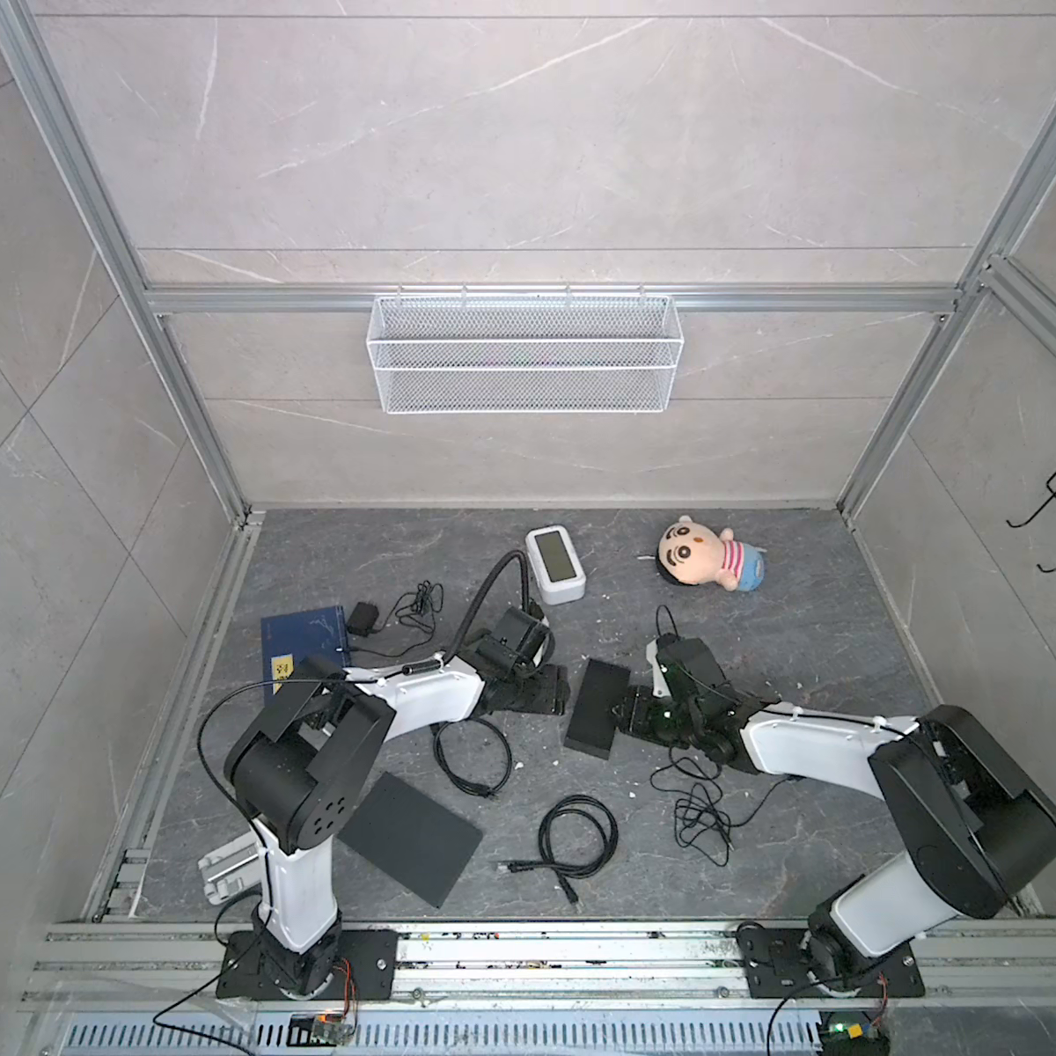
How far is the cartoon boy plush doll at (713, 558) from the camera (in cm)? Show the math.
True size ≈ 18.1 cm
Edges: (659, 542), (767, 574)
Size in pixels = √((767 - 659)² + (574 - 542)²) = 113 px
Focal length ≈ 640 px
Distance = focal length · true size / size in pixels = 640 · 18.1 / 113 = 102.5 cm
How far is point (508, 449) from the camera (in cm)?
117.4
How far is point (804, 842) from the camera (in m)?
0.844
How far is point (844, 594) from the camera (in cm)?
111.2
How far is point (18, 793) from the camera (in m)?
0.728
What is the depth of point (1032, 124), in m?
0.789
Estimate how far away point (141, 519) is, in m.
0.967
